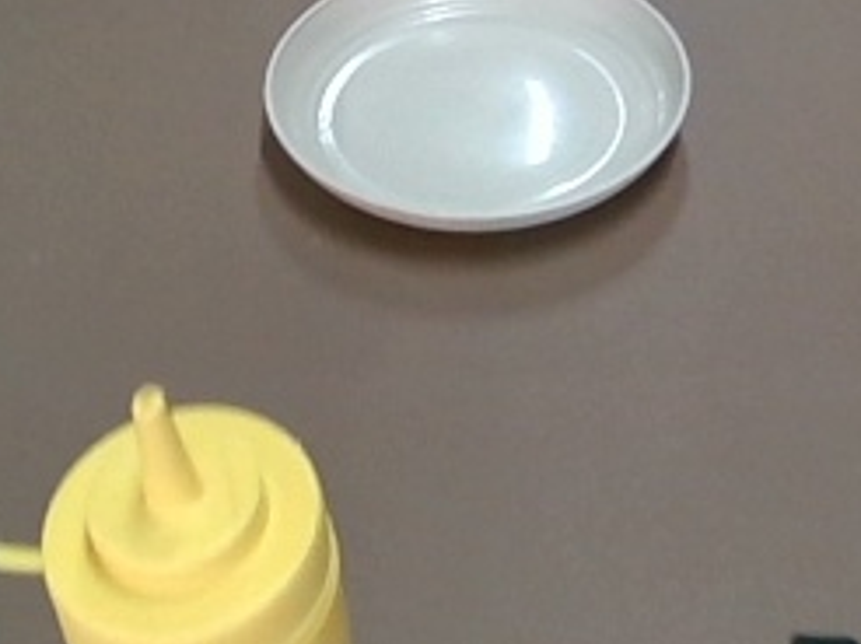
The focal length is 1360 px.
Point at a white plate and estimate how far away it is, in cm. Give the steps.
Position in the image: (463, 92)
Edges: (267, 92), (687, 92)
Size in the image = 687 − 267 = 420 px
Real size ≈ 19.5 cm
Distance = focal length × real size ÷ size in the image = 1360 × 19.5 ÷ 420 = 63.1 cm
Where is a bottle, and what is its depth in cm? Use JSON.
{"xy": [190, 565], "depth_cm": 27.1}
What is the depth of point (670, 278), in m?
0.56
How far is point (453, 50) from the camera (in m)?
0.67
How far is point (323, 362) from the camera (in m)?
0.53
